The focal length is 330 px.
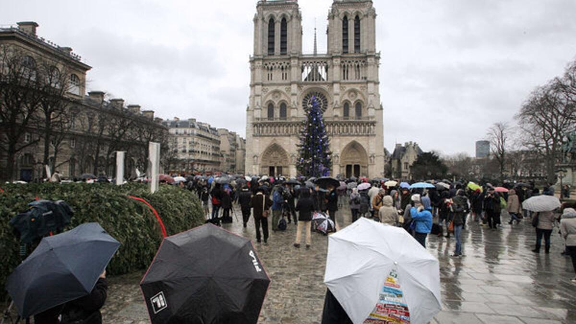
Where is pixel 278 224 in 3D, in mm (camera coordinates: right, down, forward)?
(-310, 2069, 10945)

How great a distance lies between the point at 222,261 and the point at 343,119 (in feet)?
160

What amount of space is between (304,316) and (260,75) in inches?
1917

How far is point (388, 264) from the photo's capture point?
2264 millimetres

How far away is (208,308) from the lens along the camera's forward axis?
1895 mm

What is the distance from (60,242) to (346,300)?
2.09 m

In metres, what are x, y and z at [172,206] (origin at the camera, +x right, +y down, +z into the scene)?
(-2.52, 0.97, 7.18)

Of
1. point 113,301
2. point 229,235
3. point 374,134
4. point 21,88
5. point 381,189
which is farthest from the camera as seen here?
point 374,134

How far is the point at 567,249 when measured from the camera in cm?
744

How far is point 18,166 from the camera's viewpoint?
27.4m

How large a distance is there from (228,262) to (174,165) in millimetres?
49310

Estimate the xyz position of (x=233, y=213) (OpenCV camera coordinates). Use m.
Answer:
(-2.47, 2.30, 14.81)

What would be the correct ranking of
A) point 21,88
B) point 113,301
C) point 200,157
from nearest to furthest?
1. point 113,301
2. point 21,88
3. point 200,157

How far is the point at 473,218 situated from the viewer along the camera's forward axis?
15.0 meters

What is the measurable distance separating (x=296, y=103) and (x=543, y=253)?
142 feet

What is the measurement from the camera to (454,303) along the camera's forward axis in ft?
15.9

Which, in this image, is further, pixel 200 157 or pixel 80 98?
pixel 200 157

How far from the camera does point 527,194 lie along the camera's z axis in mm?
14422

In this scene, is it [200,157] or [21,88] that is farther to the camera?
[200,157]

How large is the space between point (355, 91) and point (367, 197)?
1549 inches

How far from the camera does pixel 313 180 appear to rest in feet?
49.9

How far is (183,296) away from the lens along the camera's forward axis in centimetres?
193

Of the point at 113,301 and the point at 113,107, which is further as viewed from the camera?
the point at 113,107
